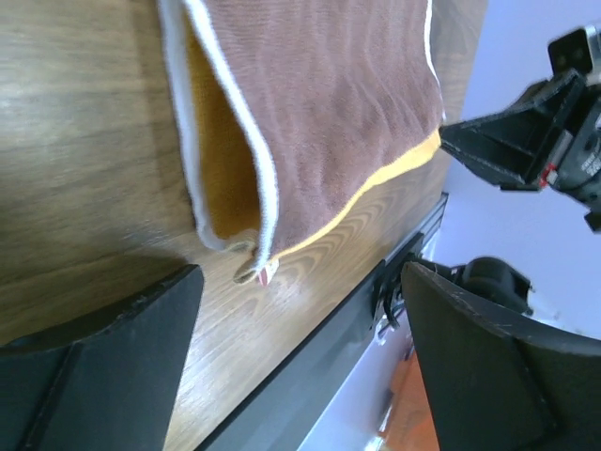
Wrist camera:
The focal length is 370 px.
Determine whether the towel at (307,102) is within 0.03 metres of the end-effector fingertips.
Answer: No
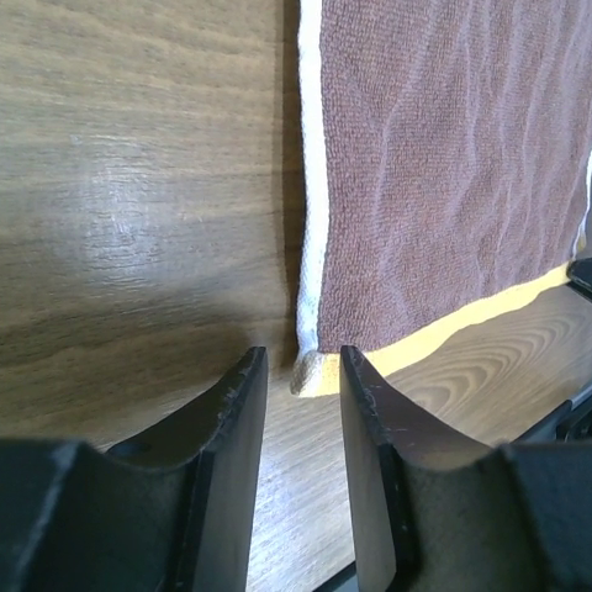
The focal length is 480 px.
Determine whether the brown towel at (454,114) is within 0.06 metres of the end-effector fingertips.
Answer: No
